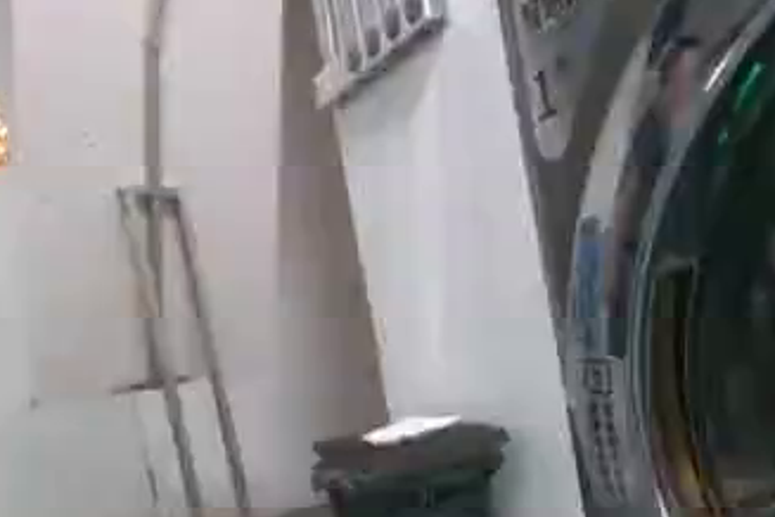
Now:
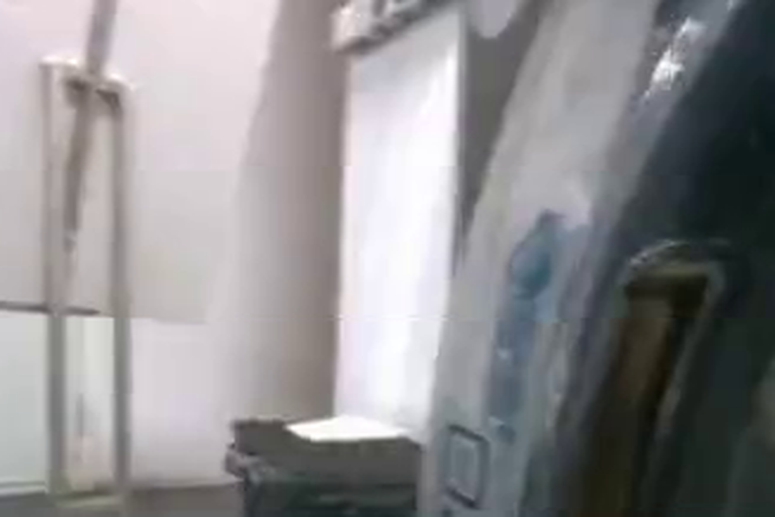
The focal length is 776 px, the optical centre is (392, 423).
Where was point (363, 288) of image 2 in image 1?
[392, 303]
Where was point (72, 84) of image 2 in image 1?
[141, 199]
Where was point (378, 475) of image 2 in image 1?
[447, 459]
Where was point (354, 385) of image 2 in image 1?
[401, 388]
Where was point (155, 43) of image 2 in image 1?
[193, 148]
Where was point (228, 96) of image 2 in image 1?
[256, 173]
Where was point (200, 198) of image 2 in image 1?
[251, 262]
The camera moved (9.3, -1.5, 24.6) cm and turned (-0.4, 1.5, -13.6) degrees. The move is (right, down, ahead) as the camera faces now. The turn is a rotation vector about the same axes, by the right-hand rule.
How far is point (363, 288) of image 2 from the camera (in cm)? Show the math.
Match in image 1: (392, 303)
Lens distortion: small
Corrected for the turn = (392, 303) rotated by (0.4, -1.5, 13.6) degrees = (401, 298)
Disparity in x = 401 - 363 = 38 px
Pixels from centre = 401 - 392 = 9 px
Depth = (focal length · move right - pixels from centre · move ahead) / disparity = (776 · 9.3 - 9 · 24.6) / 38 = (7216.8 - 221.4) / 38 = 6995.4 / 38 = 184.1 cm
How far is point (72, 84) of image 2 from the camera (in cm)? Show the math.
Match in image 1: (141, 199)
Lens distortion: small
Corrected for the turn = (141, 199) rotated by (0.4, -1.5, 13.6) degrees = (179, 136)
Disparity in x = 179 - 72 = 107 px
Pixels from centre = 179 - 392 = -213 px
Depth = (focal length · move right - pixels from centre · move ahead) / disparity = (776 · 9.3 - (-213) · 24.6) / 107 = (7216.8 - (-5239.8)) / 107 = 12456.6 / 107 = 116.4 cm
